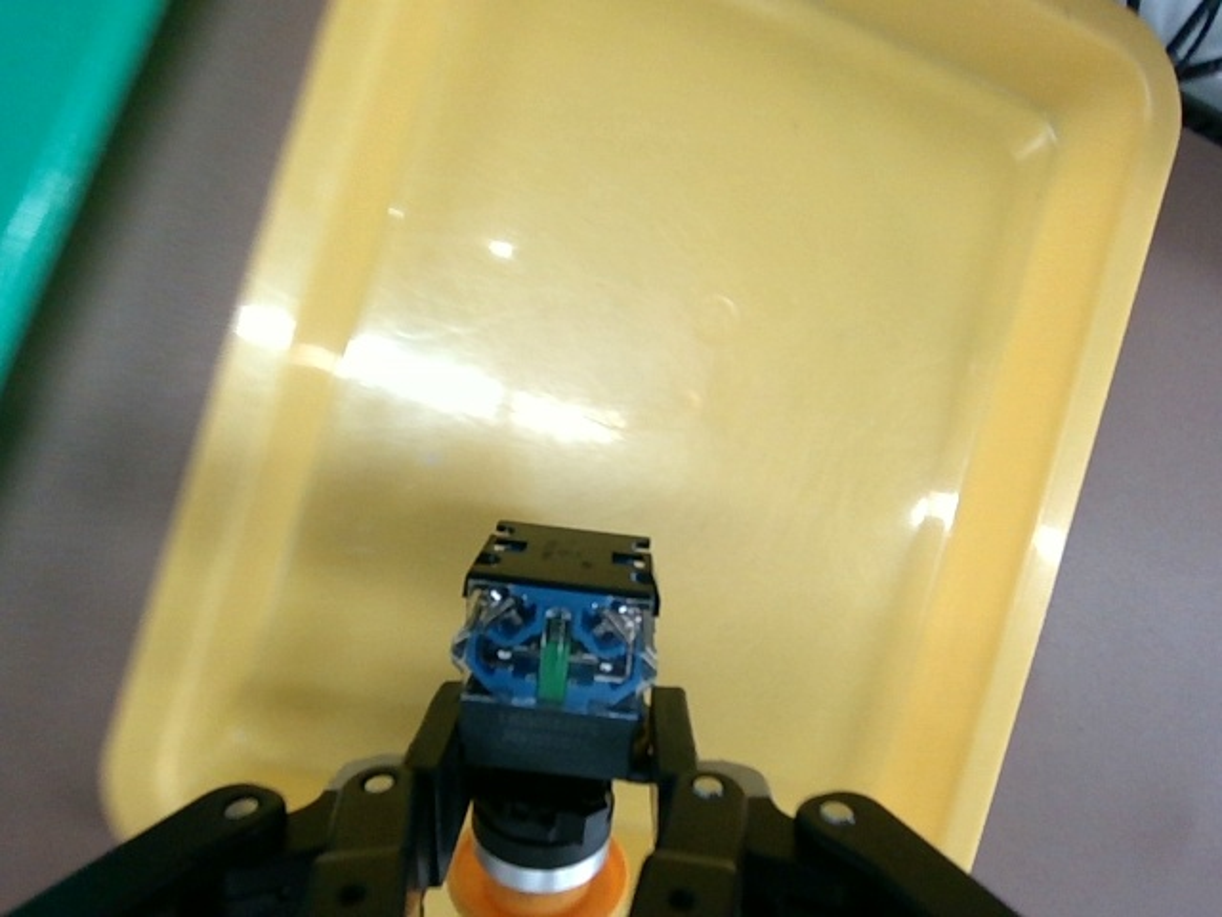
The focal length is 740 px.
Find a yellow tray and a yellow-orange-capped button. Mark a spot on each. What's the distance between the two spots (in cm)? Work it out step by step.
Yellow tray: pixel (631, 285), depth ≈ 24.0 cm
Yellow-orange-capped button: pixel (558, 696), depth ≈ 13.4 cm
Offset across the image ≈ 10.1 cm
Depth offset = 24.0 - 13.4 = 10.6 cm
Distance = √(offset across the image² + depth offset²) = √(10.1² + 10.6²) = 14.6 cm
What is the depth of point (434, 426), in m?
0.227
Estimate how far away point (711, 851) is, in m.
0.100
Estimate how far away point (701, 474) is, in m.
0.248
